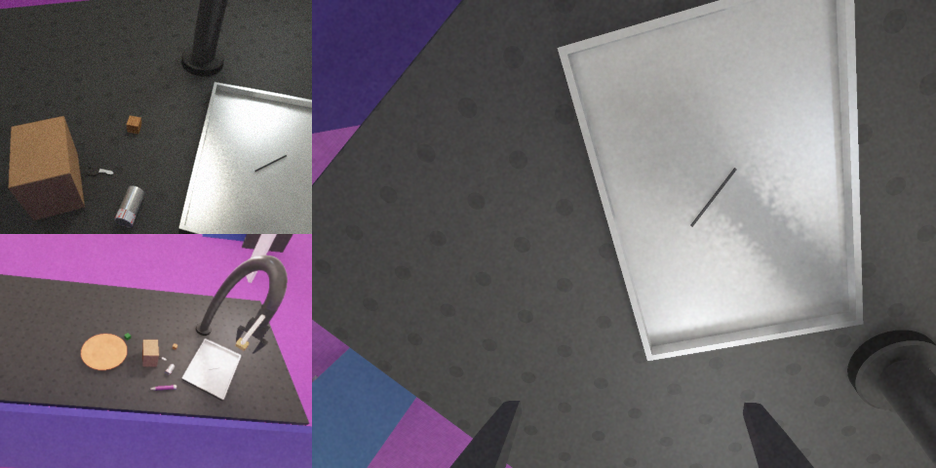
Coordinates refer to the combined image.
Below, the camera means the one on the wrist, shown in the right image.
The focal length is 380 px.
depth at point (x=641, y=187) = 0.339 m
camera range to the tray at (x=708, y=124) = 0.316 m
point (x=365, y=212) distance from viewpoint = 0.364 m
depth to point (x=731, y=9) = 0.284 m
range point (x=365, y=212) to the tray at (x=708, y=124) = 0.327 m
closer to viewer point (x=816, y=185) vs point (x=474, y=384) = Point (x=816, y=185)
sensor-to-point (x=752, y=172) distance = 0.330 m
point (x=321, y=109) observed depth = 0.562 m
